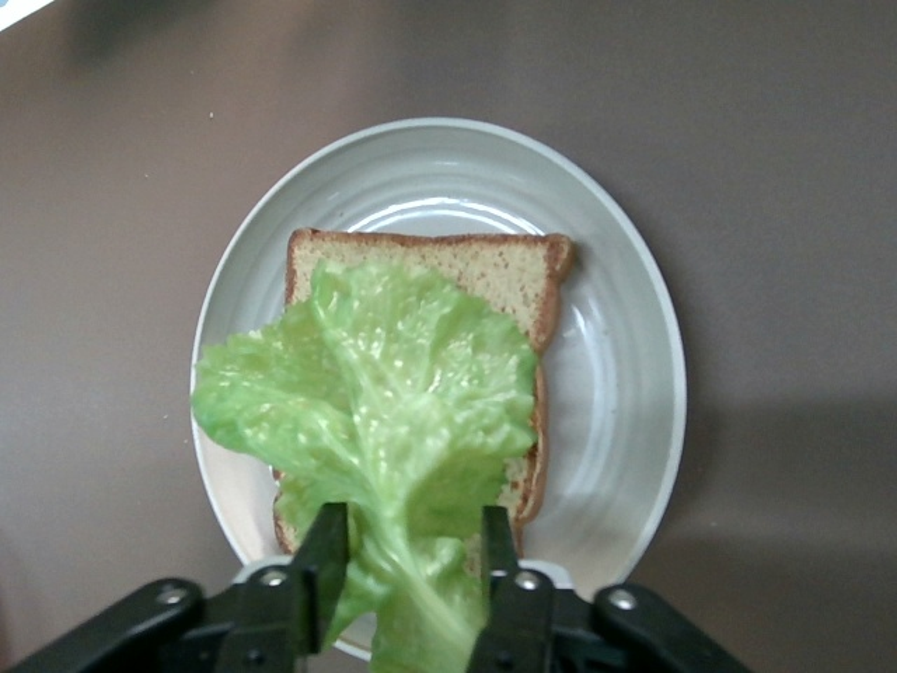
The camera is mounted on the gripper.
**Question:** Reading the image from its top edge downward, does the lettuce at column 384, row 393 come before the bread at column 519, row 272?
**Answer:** no

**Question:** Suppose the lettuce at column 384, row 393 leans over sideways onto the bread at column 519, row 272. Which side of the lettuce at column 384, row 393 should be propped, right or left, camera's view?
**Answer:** right

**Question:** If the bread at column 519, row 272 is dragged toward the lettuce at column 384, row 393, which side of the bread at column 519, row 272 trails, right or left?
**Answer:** right

